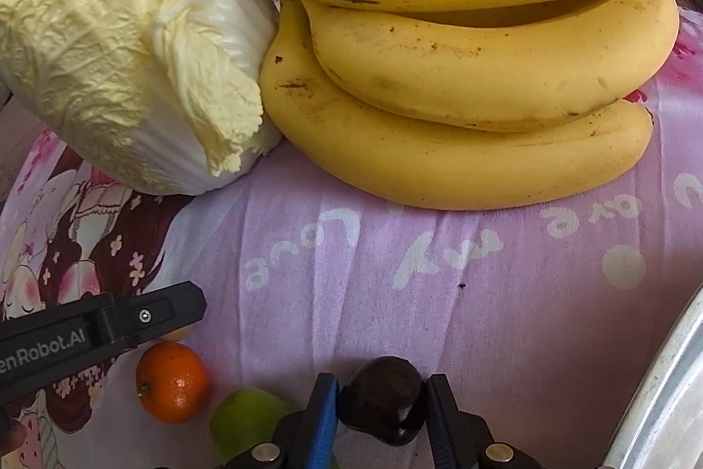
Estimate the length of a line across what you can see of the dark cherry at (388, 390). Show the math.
Real size: about 2.7 cm
Endpoints: (370, 434), (402, 359)
Size in pixels = sqrt((402 - 370)^2 + (434 - 359)^2) = 82 px
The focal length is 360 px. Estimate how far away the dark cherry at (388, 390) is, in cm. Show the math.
Distance from the camera = focal length * real size / size in pixels = 360 * 2.7 / 82 = 11.9 cm
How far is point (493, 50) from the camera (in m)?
0.091
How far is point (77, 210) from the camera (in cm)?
21.3
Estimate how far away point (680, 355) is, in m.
0.079
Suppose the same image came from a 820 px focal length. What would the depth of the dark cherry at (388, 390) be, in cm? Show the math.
Distance from the camera = focal length * real size / size in pixels = 820 * 2.7 / 82 = 27.0 cm
